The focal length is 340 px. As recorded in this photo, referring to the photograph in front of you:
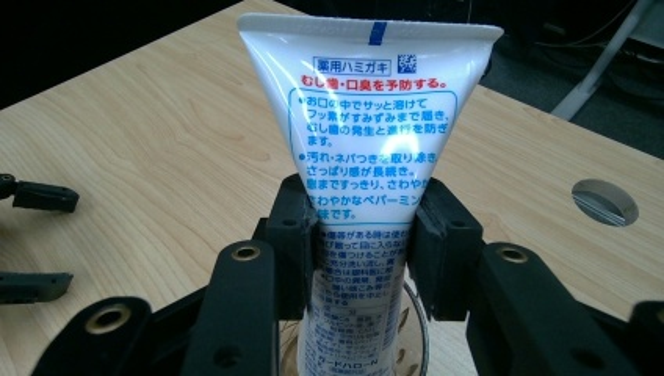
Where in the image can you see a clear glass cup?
(415, 345)

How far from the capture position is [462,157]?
32.2 cm

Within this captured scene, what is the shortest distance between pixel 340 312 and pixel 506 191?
0.26 m

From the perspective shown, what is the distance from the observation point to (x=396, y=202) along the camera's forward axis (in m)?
0.09

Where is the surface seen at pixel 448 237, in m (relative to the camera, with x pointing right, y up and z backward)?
(0.025, -0.011, -0.073)

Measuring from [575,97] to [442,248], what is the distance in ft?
5.41

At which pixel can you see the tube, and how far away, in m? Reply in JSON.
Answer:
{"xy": [368, 133], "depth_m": 0.083}

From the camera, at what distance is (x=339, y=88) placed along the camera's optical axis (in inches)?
3.20

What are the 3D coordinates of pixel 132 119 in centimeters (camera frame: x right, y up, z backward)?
(-21.7, 7.4, -36.9)

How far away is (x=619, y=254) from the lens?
25.7 cm

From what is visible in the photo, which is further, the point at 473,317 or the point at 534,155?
the point at 534,155

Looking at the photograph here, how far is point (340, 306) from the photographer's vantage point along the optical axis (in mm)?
90

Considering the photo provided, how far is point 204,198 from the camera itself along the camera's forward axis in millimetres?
300

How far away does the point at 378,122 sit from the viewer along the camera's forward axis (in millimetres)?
82

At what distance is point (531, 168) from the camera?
1.023 ft

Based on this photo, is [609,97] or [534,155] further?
[609,97]

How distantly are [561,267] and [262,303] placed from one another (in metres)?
0.27

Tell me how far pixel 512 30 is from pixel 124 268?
1.75 metres
